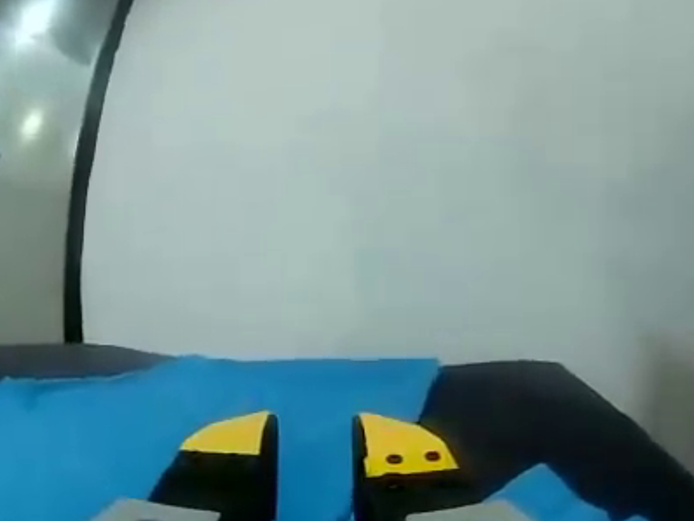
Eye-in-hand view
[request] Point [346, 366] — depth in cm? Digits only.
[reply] 53.5
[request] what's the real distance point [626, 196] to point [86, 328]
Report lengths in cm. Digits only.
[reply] 143.6
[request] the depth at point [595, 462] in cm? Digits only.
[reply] 17.4
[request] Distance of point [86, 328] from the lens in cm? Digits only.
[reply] 95.2
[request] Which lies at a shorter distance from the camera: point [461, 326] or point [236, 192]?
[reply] point [461, 326]
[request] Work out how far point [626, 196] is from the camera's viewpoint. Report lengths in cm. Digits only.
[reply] 51.4
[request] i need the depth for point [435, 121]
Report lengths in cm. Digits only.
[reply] 64.6
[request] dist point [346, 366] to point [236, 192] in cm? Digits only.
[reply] 46.4
